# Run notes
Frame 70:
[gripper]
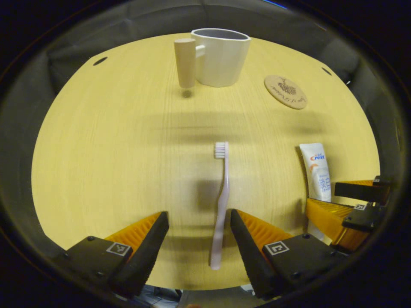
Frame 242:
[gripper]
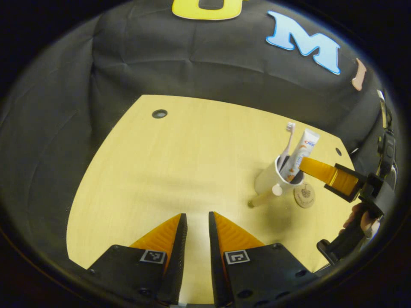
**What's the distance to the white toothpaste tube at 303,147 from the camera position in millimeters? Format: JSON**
{"value_mm": 230}

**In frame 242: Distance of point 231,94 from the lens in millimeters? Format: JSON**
{"value_mm": 605}

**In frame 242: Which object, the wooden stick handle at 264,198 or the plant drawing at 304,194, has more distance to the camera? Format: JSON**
{"value": "plant drawing"}

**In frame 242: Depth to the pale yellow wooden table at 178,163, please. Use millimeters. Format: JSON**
{"value_mm": 374}

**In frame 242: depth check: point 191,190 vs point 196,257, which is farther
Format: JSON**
{"value": "point 191,190"}

